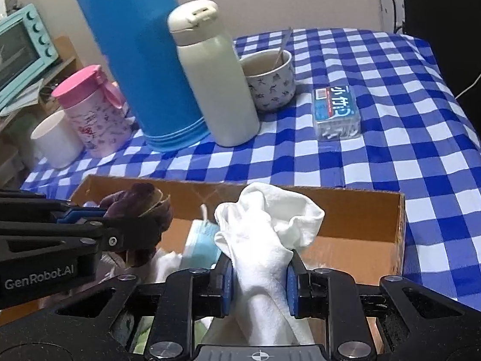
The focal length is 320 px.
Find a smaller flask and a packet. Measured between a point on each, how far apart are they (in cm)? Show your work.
Smaller flask: pixel (213, 80), depth ≈ 35.9 cm
Packet: pixel (336, 119), depth ≈ 36.2 cm
Offset across the image ≈ 14.9 cm
Depth offset = 36.2 - 35.9 = 0.3 cm
Distance = √(offset across the image² + depth offset²) = √(14.9² + 0.3²) = 14.9 cm
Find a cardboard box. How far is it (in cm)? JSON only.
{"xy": [351, 222], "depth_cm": 25.6}
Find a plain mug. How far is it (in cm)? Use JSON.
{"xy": [54, 140], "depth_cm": 48.4}
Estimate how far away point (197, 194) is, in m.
0.30
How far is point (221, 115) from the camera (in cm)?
39.3
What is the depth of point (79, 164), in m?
0.51
